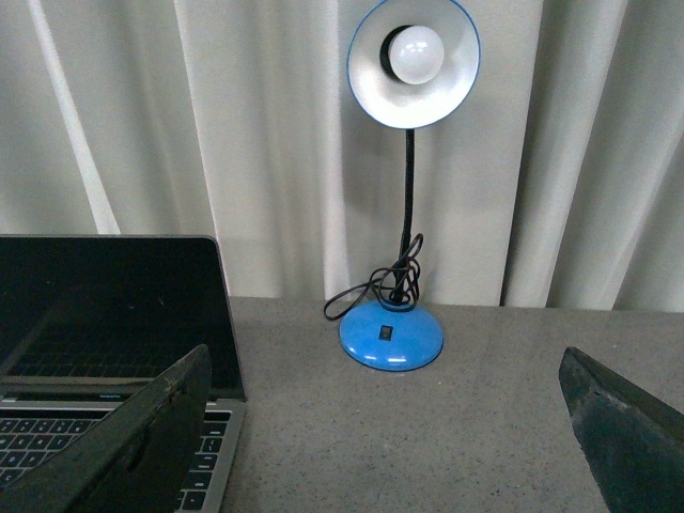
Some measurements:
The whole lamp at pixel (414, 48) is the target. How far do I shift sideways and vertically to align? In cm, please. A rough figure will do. right by 5 centimetres / up by 5 centimetres
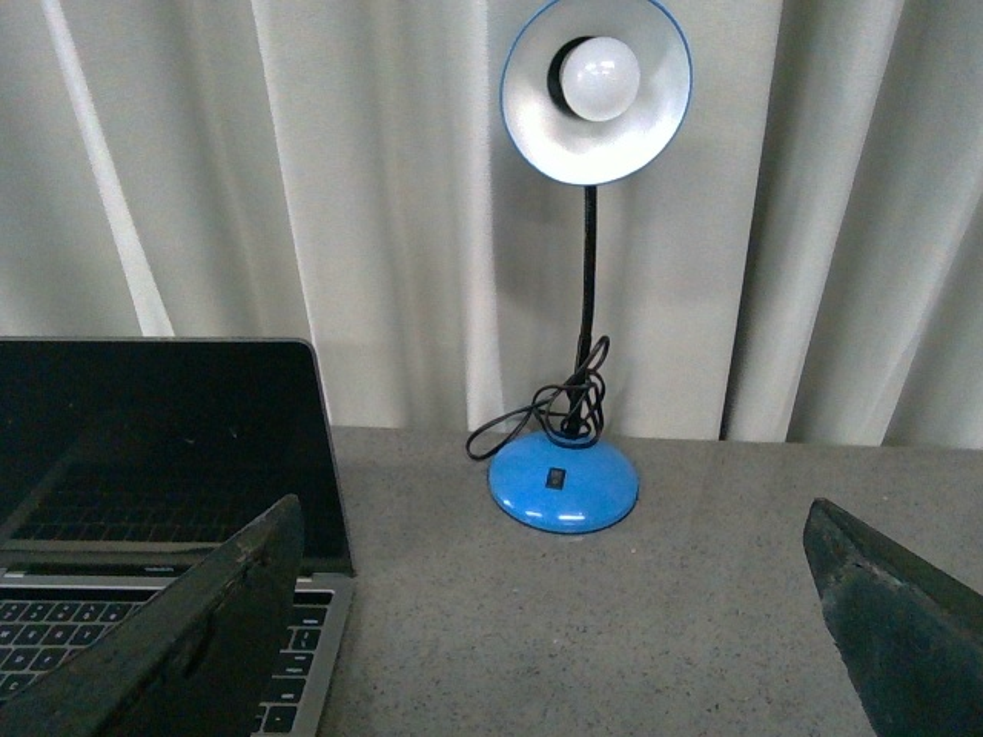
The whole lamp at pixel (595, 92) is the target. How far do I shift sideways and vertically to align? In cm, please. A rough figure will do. right by 5 centimetres / up by 3 centimetres
